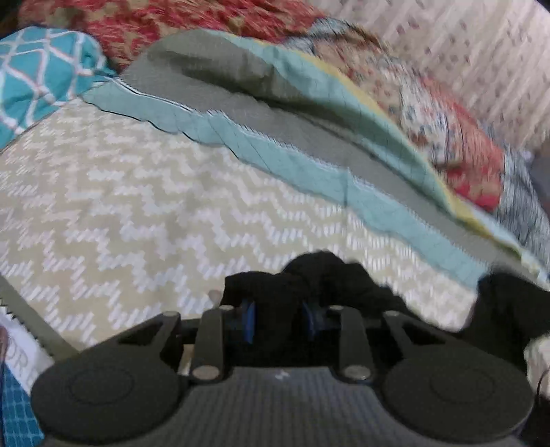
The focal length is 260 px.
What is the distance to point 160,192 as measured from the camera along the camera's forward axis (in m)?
0.23

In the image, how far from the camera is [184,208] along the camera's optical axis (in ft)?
0.74

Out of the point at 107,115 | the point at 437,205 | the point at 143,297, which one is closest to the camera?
the point at 143,297

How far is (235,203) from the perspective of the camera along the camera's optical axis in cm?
25.2

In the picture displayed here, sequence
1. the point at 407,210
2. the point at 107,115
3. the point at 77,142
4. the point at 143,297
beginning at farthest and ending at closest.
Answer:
1. the point at 407,210
2. the point at 107,115
3. the point at 77,142
4. the point at 143,297

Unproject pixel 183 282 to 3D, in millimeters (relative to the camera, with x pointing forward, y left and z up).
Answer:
(178, 73, -35)

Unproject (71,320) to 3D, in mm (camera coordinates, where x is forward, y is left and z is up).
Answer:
(126, 146, -60)

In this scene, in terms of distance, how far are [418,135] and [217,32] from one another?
0.49 metres

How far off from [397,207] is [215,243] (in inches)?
11.58

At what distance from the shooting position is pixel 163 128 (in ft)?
0.98

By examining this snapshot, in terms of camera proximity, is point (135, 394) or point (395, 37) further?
point (395, 37)

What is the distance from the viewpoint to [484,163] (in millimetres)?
477

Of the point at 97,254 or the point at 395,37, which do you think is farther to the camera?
the point at 395,37

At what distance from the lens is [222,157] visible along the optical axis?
11.56 inches

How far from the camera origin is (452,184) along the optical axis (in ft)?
1.62

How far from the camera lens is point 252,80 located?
1.397 ft

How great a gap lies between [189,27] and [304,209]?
0.52 meters

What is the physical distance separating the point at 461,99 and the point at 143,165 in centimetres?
136.1

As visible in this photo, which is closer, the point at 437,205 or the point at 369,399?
the point at 369,399

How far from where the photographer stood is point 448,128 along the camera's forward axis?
0.45 m

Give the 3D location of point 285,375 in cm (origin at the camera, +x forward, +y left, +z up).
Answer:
(5.8, -0.1, -3.6)

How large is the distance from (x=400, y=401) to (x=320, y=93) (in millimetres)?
484

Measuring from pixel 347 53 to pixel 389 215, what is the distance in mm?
478
